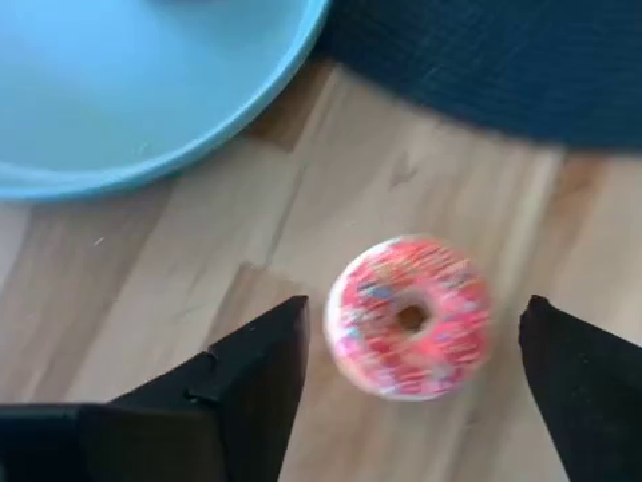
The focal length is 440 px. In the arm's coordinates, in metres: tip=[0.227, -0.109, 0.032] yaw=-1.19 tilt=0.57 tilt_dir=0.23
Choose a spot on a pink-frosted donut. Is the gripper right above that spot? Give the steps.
Pink-frosted donut: at (373, 289)
Spot straight below the gripper: (402, 325)
Gap right in the picture ~ -0.009 m
Gap up in the picture ~ 0.011 m
Picture right, in the arm's axes = (cos(yaw), sin(yaw)) = (cos(-1.19), sin(-1.19)) = (0.372, -0.928)
Picture up, in the arm's axes = (-sin(yaw), cos(yaw)) = (0.928, 0.372)
Move = gap right * picture right + gap up * picture up = -0.009 * (0.372, -0.928) + 0.011 * (0.928, 0.372) = (0.007, 0.012) m
Goal = tip + move = (0.227, -0.109) + (0.007, 0.012) = (0.234, -0.097) m
Length of the move = sqrt(0.007**2 + 0.012**2) = 0.014 m
Lined up (within 0.02 m)? 0.014 < 0.02, so yes
